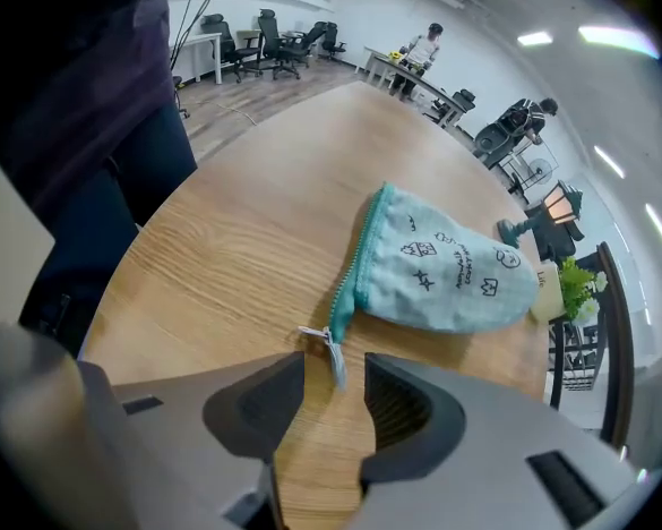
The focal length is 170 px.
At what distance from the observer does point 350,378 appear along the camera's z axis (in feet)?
0.381

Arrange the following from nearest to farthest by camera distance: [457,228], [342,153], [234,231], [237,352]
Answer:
1. [237,352]
2. [234,231]
3. [457,228]
4. [342,153]

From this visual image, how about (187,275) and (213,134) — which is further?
(213,134)

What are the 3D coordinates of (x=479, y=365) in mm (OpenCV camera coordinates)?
(183, 124, 151)

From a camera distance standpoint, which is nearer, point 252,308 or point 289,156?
point 252,308

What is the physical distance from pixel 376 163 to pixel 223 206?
0.191 m

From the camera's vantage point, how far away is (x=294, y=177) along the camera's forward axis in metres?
0.160

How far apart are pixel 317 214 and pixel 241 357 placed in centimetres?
13.0

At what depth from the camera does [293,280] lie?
0.128 meters

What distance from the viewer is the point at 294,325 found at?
0.118 m

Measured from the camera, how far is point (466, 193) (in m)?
0.268

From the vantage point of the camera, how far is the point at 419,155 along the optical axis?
0.840 ft

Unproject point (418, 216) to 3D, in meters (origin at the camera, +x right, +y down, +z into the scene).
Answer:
(0.088, -0.049, 0.158)

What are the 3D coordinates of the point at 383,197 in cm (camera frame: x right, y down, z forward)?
(5.1, -6.6, 15.7)

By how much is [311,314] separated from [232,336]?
0.192ft

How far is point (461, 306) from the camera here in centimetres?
13.0

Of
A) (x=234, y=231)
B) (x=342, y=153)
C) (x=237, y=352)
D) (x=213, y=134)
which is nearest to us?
(x=237, y=352)

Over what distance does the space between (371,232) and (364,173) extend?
0.315 ft

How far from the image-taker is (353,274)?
13.0 centimetres

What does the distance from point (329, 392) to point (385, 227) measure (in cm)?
14.6

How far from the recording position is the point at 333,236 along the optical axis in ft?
0.492

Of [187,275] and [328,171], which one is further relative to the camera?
[328,171]

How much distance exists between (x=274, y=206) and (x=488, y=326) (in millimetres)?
229
